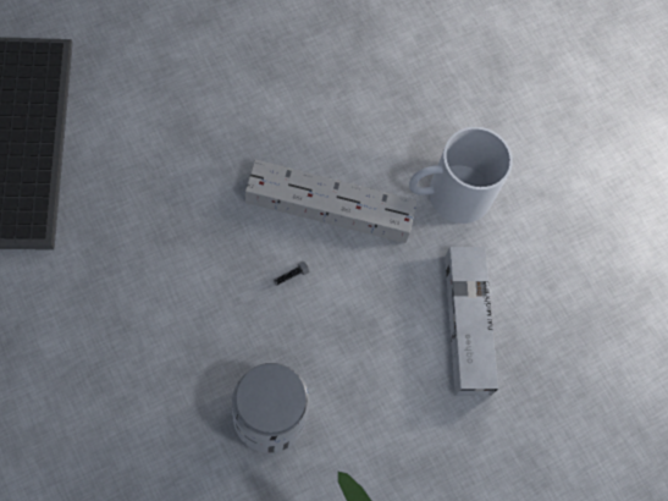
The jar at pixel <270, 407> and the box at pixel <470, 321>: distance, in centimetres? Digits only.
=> 28.4
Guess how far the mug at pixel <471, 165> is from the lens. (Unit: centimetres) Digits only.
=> 128.9
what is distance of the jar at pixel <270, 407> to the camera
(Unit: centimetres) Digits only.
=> 105.2
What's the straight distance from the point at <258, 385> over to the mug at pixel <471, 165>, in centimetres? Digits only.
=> 43.9
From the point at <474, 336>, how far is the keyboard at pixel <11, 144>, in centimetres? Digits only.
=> 63.6
